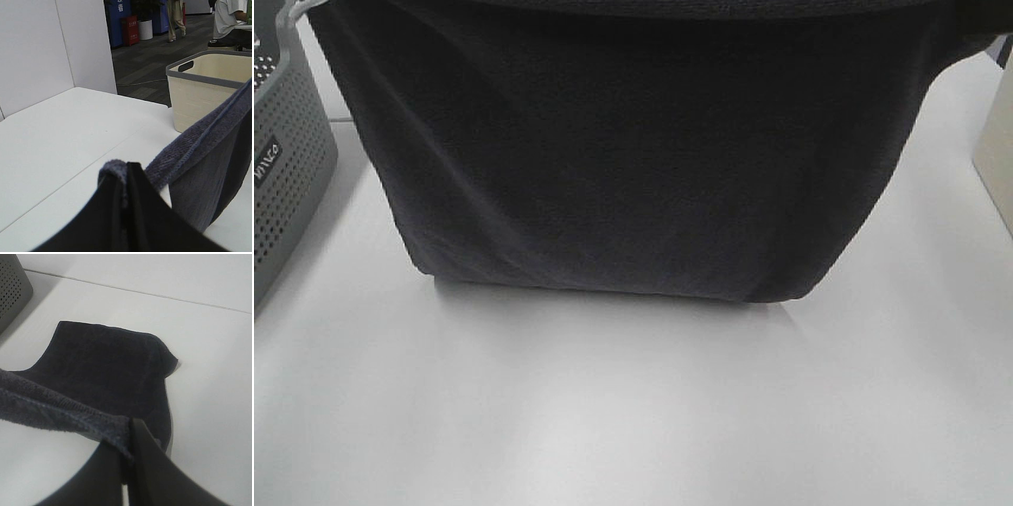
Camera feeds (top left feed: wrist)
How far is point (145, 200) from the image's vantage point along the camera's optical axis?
0.09 meters

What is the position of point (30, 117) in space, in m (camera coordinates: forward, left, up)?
(1.125, 0.418, 0.038)

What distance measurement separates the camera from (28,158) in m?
0.83

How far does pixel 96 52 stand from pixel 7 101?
25.15 inches

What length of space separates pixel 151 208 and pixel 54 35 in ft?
4.37

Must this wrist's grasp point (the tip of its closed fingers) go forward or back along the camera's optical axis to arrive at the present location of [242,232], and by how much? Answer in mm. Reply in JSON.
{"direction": "forward", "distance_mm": 389}

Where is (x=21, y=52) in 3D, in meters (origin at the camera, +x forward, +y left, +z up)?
(1.144, 0.469, 0.328)

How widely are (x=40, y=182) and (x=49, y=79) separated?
70.5 centimetres

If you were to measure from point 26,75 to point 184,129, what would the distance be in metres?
0.77

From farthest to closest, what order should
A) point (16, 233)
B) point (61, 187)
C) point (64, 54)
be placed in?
point (64, 54) > point (61, 187) > point (16, 233)

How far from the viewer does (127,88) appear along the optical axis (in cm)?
344.6

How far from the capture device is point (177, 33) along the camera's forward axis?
6183 mm

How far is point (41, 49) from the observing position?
122.4 cm

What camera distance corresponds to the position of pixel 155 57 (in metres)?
4.62

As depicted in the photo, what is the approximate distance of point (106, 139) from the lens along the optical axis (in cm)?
87.6

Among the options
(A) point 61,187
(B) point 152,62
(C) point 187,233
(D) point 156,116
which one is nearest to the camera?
(C) point 187,233

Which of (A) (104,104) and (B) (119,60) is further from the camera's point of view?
(B) (119,60)

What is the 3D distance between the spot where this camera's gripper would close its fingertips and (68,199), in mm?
562

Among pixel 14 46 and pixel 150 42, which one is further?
pixel 150 42

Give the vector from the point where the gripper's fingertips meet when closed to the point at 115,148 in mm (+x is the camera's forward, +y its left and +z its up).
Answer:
(698, 32, -44)

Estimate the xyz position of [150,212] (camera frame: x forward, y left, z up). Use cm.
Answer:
(7.9, -0.7, -2.6)

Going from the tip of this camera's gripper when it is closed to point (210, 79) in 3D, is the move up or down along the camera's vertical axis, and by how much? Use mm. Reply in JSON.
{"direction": "up", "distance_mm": 148}

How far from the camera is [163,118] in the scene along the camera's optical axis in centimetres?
96.2

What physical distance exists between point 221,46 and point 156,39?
10.616 feet

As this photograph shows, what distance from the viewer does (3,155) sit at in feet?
2.84

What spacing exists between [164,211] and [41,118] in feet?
3.56

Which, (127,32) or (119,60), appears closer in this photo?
(119,60)
